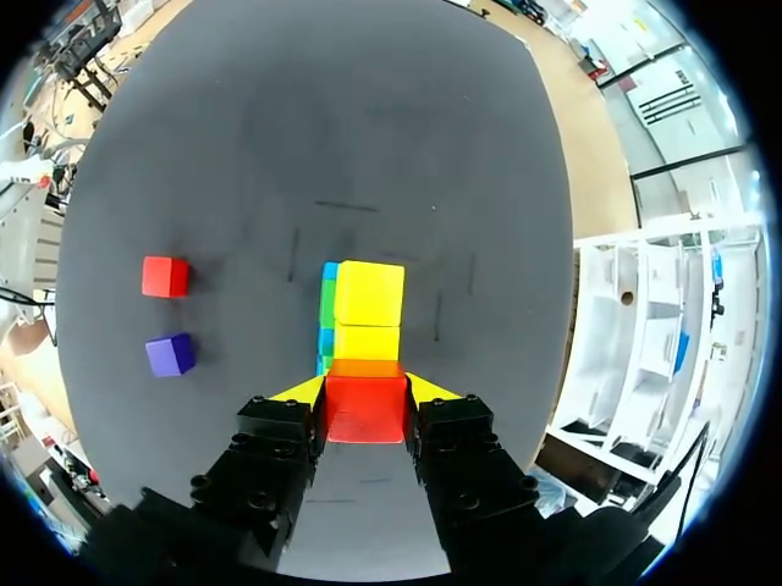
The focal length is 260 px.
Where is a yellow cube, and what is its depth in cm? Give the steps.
Location: (370, 287)
Edge pixels: (336, 291), (402, 297)
Size in the image = √((402 - 336)² + (297 - 291)²) = 66 px
Physical size ≈ 3.2 cm
Distance = focal length × physical size / size in the image = 260 × 3.2 / 66 = 12.6 cm
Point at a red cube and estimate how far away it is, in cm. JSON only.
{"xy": [164, 275], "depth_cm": 14.6}
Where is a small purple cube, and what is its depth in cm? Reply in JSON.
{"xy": [169, 353], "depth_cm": 14.6}
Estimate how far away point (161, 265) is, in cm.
14.6
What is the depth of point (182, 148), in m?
0.171
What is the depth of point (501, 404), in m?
0.243
